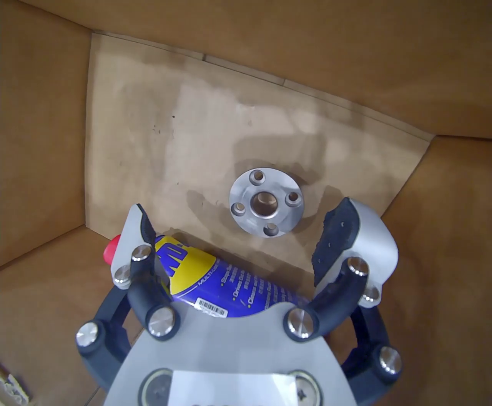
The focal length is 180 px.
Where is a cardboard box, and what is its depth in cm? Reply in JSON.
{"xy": [46, 115], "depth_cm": 14.6}
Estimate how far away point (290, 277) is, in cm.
18.0
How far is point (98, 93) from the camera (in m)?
0.17
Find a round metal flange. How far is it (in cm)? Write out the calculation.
Location: (266, 202)
Edge pixels: (229, 202), (303, 202)
Span in the image = 303 - 229 = 74 px
True span ≈ 5.5 cm
Depth = focal length * true span / span in the image = 180 * 5.5 / 74 = 13.4 cm
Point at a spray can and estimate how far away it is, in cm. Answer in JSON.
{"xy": [230, 281], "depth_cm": 15.1}
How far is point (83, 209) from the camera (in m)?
0.22
